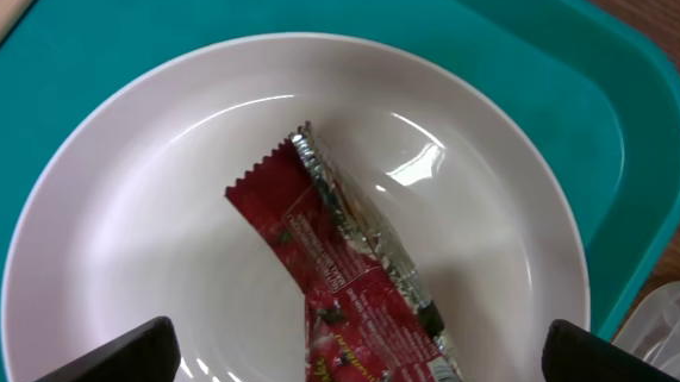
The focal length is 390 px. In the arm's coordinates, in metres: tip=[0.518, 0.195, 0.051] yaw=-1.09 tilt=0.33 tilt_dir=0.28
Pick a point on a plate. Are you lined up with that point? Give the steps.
Plate: pixel (136, 249)
Going straight down, the gripper lands at: (350, 282)
Error right in the picture ≈ -0.072 m
Error up in the picture ≈ 0.013 m
Picture right, in the arm's axes = (cos(yaw), sin(yaw)) = (cos(-1.09), sin(-1.09)) = (0.462, -0.887)
Picture up, in the arm's axes = (-sin(yaw), cos(yaw)) = (0.887, 0.462)
Move = error right × picture right + error up × picture up = -0.072 × (0.462, -0.887) + 0.013 × (0.887, 0.462) = (-0.022, 0.070) m
Target = tip + move = (0.518, 0.195) + (-0.022, 0.070) = (0.496, 0.265) m
Distance to move = √((-0.022)² + 0.070²) = 0.073 m
Lined up (within 0.02 m)? 0.073 ≥ 0.02, so no
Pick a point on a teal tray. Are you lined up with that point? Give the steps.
Teal tray: pixel (582, 81)
Going straight down, the gripper lands at: (350, 282)
Error right in the picture ≈ 0.081 m
Error up in the picture ≈ 0.072 m
Picture right, in the arm's axes = (cos(yaw), sin(yaw)) = (cos(-1.09), sin(-1.09)) = (0.462, -0.887)
Picture up, in the arm's axes = (-sin(yaw), cos(yaw)) = (0.887, 0.462)
Move = error right × picture right + error up × picture up = 0.081 × (0.462, -0.887) + 0.072 × (0.887, 0.462) = (0.101, -0.039) m
Target = tip + move = (0.518, 0.195) + (0.101, -0.039) = (0.619, 0.156) m
Distance to move = √(0.101² + (-0.039)²) = 0.108 m
Lined up (within 0.02 m)? 0.108 ≥ 0.02, so no
